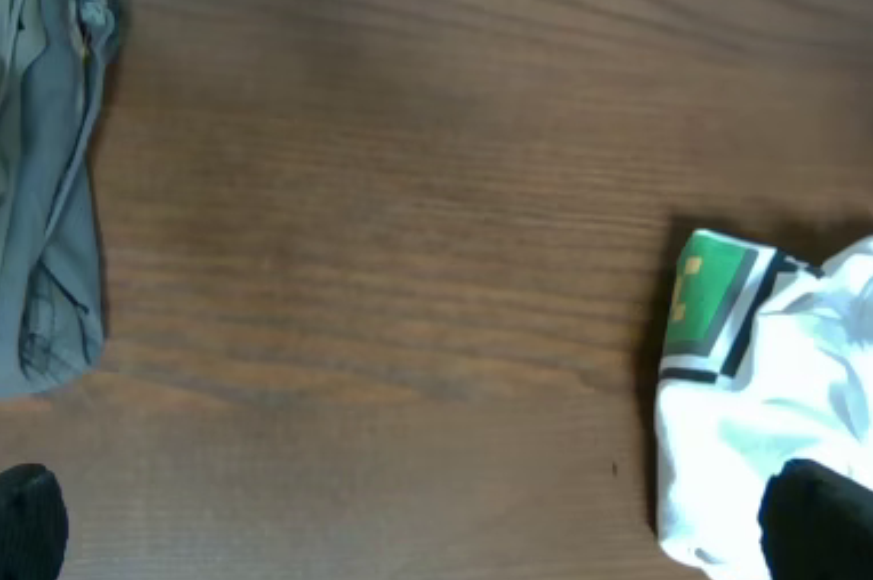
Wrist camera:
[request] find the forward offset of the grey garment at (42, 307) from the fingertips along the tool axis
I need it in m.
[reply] 0.189 m
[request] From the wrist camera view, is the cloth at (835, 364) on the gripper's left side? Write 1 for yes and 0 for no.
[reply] 0
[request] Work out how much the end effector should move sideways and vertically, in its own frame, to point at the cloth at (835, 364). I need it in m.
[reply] 0.196 m to the right, 0.134 m down
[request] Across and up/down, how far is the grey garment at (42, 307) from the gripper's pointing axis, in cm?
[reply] 15.4 cm to the left, 8.7 cm down
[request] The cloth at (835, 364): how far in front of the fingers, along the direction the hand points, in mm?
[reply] 215 mm
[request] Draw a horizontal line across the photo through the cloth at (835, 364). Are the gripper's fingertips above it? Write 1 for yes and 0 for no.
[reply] 0
